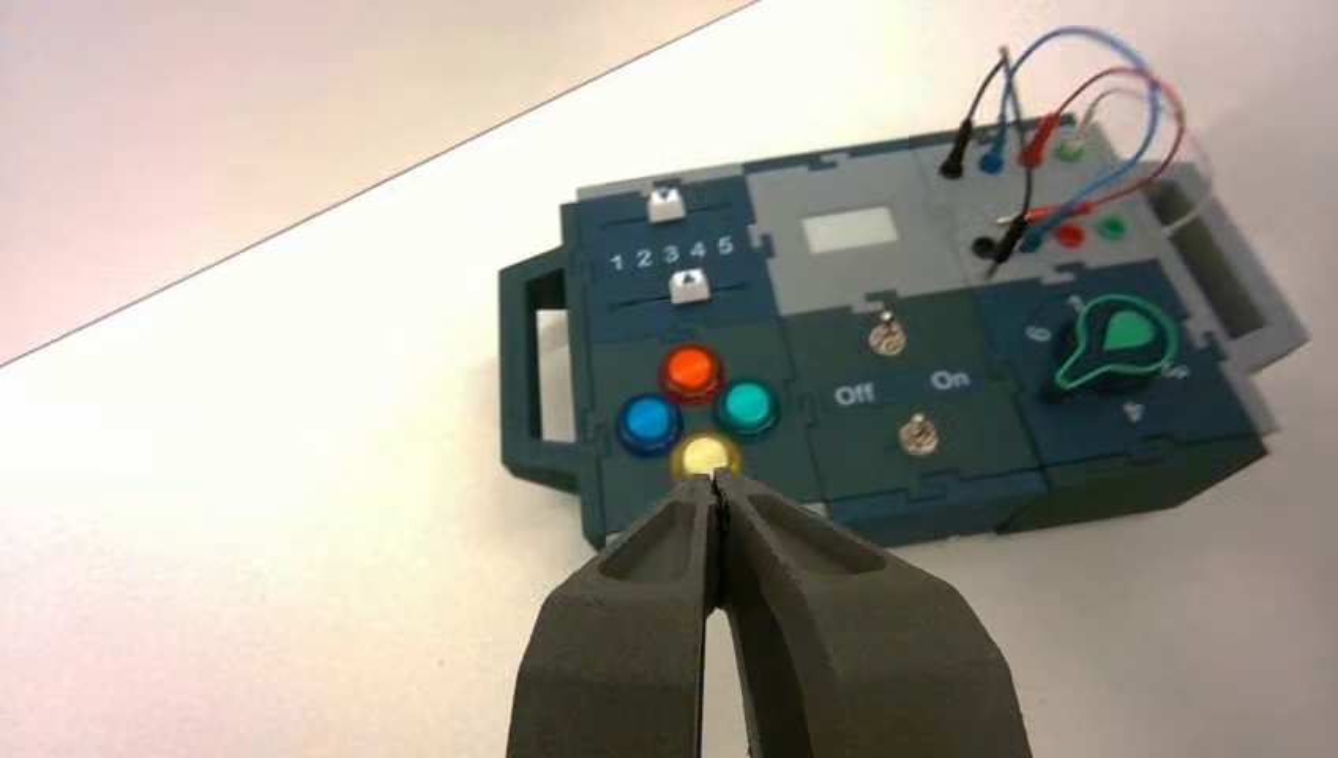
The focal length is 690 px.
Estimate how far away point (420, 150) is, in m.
0.553
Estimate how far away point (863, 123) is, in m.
0.534
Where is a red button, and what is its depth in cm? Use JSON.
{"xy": [690, 370], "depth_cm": 33.5}
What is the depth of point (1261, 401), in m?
0.313
